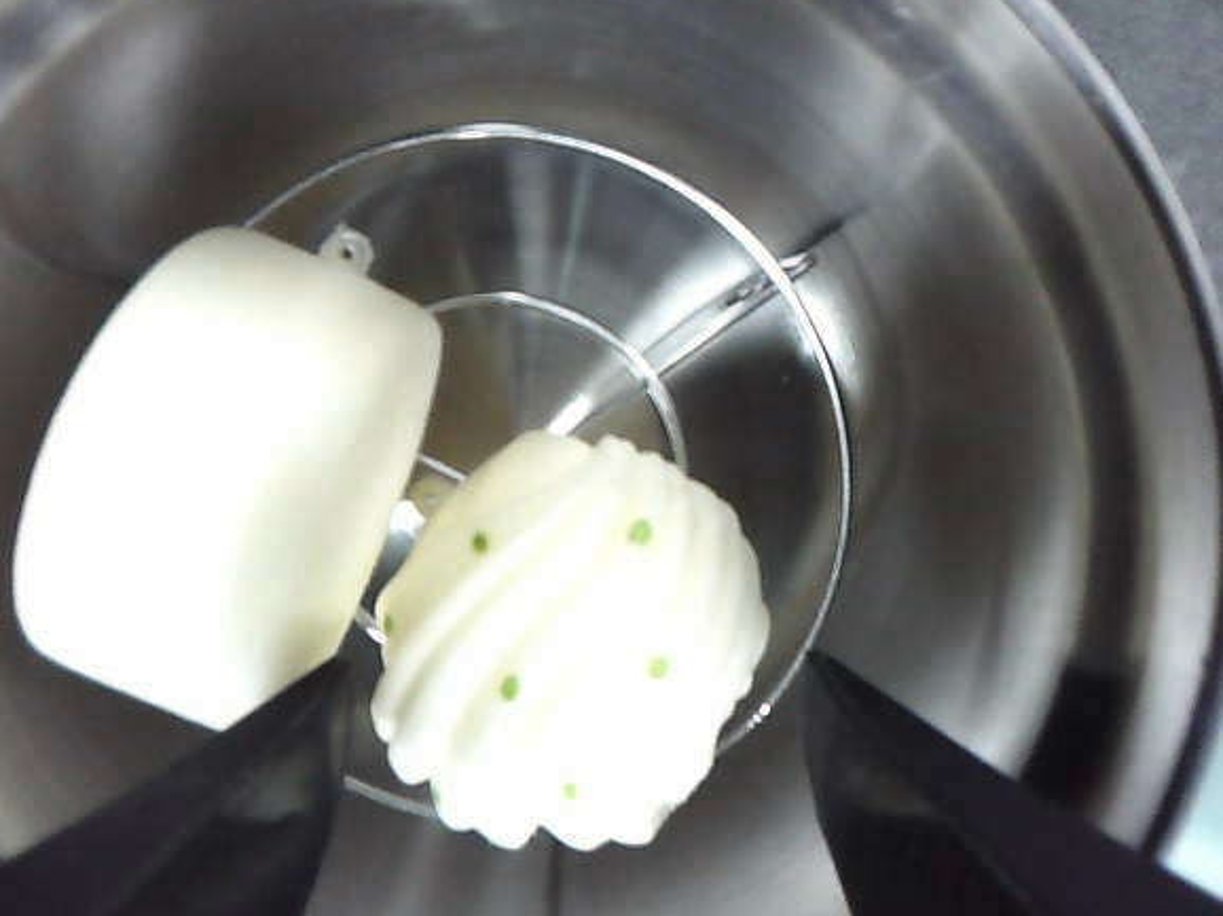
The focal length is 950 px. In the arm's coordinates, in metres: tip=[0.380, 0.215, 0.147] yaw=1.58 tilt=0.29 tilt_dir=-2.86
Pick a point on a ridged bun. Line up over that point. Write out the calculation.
Ridged bun: at (568, 631)
Where the gripper would land: (583, 687)
Error right in the image ≈ -0.002 m
Error up in the image ≈ 0.010 m
Image right, in the arm's axes = (cos(yaw), sin(yaw)) = (cos(1.58), sin(1.58)) = (-0.009, 1.000)
Image up, in the arm's axes = (-sin(yaw), cos(yaw)) = (-1.000, -0.009)
Move = error right · image right + error up · image up = -0.002 · (-0.009, 1.000) + 0.010 · (-1.000, -0.009) = (-0.010, -0.002) m
New position = tip + move = (0.380, 0.215) + (-0.010, -0.002) = (0.370, 0.213) m
Length of the move = √((-0.010)² + (-0.002)²) = 0.010 m
Lined up to begin with (within 0.02 m)? 0.010 < 0.02, so yes
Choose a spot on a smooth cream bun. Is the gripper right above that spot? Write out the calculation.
Smooth cream bun: at (221, 470)
Where the gripper would land: (583, 687)
Error right in the image ≈ -0.039 m
Error up in the image ≈ 0.030 m
Image right, in the arm's axes = (cos(yaw), sin(yaw)) = (cos(1.58), sin(1.58)) = (-0.009, 1.000)
Image up, in the arm's axes = (-sin(yaw), cos(yaw)) = (-1.000, -0.009)
Move = error right · image right + error up · image up = -0.039 · (-0.009, 1.000) + 0.030 · (-1.000, -0.009) = (-0.030, -0.039) m
New position = tip + move = (0.380, 0.215) + (-0.030, -0.039) = (0.350, 0.176) m
Length of the move = √((-0.030)² + (-0.039)²) = 0.049 m
Lined up (within 0.02 m)? 0.049 ≥ 0.02, so no
